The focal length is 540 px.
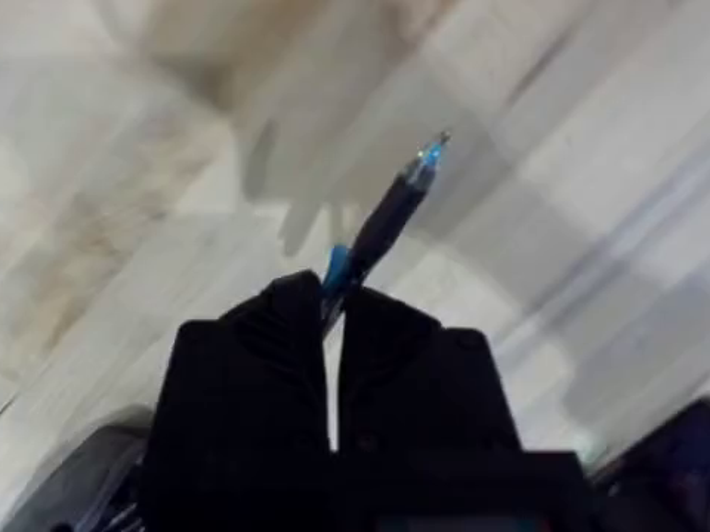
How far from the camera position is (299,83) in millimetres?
286

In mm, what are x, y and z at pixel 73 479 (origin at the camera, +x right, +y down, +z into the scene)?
(-194, 147, 364)

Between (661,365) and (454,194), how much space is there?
0.696ft

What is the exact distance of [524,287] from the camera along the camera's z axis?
36.0cm

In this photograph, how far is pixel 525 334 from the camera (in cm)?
37.6

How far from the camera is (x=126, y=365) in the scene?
1.151 feet

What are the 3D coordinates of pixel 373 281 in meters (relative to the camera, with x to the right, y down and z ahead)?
(0.011, 0.010, 0.344)

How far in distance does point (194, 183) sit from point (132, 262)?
0.06 meters

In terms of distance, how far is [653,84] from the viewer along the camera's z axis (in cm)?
31.0

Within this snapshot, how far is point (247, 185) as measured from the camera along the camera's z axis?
12.12 inches

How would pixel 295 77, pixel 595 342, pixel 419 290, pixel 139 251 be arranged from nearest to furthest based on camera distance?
pixel 295 77 < pixel 139 251 < pixel 419 290 < pixel 595 342

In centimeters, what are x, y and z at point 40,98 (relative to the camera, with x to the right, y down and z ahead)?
(-16.4, -8.8, 27.4)

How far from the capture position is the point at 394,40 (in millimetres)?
283

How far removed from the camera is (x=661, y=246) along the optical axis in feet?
1.17

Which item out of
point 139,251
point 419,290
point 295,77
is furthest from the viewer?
point 419,290

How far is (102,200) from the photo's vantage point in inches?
11.88

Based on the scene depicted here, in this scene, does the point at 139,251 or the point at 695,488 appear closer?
the point at 139,251

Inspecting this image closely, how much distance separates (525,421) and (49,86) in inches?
14.95

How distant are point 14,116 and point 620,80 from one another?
0.33 m

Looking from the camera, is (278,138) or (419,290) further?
(419,290)

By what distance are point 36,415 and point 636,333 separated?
1.369 feet

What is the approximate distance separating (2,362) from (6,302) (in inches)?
1.84

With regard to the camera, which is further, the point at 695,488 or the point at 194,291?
the point at 695,488
